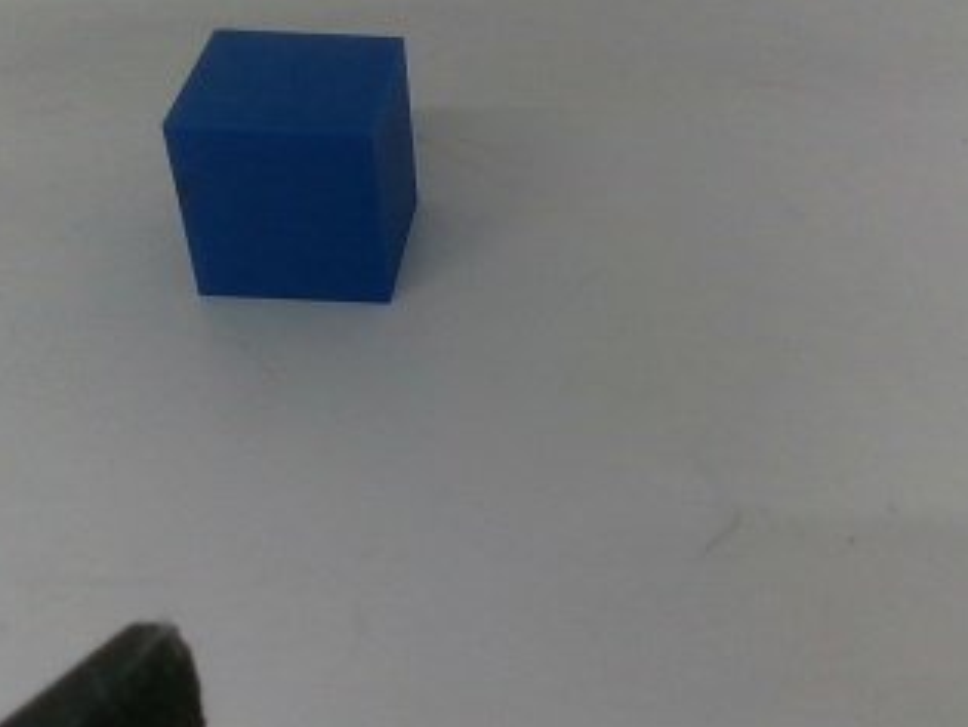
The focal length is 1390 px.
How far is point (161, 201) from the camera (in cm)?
40.7
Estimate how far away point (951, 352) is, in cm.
35.1
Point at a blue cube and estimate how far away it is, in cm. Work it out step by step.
Location: (288, 164)
Opposite edges: (289, 35), (289, 297)
Size in pixels = 297 − 35 = 262 px
Real size ≈ 6.9 cm
Distance from the camera = focal length × real size ÷ size in pixels = 1390 × 6.9 ÷ 262 = 36.6 cm
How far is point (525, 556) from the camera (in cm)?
29.9
